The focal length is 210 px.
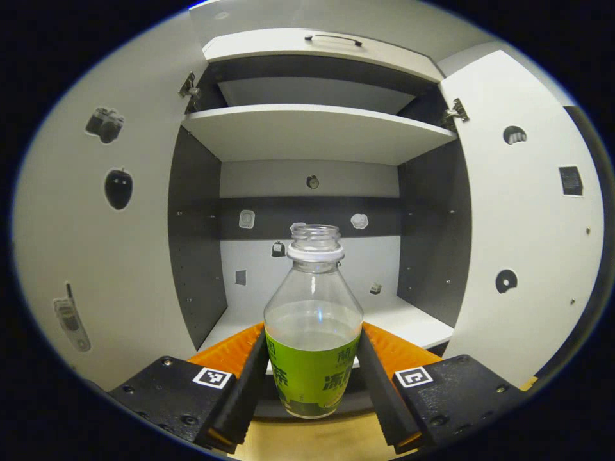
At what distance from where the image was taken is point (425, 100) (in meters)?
0.330

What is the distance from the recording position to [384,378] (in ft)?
0.216

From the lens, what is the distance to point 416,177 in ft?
1.499

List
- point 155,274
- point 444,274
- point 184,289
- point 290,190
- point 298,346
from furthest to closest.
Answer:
point 290,190 > point 444,274 > point 184,289 > point 155,274 > point 298,346

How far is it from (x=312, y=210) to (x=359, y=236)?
14.9cm

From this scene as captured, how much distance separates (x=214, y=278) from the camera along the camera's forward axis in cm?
42.3

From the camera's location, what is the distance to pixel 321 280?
0.108 metres

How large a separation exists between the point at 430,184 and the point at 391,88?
0.926 ft

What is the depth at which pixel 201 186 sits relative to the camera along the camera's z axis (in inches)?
14.29

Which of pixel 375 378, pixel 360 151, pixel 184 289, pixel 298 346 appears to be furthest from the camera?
pixel 360 151

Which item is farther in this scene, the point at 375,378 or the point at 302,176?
the point at 302,176

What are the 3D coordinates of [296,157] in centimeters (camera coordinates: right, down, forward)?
(-2.9, -21.1, 49.2)

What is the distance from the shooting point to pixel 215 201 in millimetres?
455

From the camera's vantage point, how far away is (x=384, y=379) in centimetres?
6.5

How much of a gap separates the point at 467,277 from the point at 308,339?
0.345 meters

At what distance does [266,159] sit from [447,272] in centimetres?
52.3

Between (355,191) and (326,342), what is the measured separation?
0.490 m

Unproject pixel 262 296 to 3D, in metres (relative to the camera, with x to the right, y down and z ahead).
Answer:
(-0.117, 0.196, 0.501)

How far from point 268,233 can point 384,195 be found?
0.341 meters

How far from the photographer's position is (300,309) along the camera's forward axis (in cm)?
10.2

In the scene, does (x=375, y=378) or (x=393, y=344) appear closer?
(x=375, y=378)

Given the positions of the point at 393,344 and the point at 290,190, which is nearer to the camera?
the point at 393,344

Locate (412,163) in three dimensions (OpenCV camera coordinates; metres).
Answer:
(0.276, -0.203, 0.466)
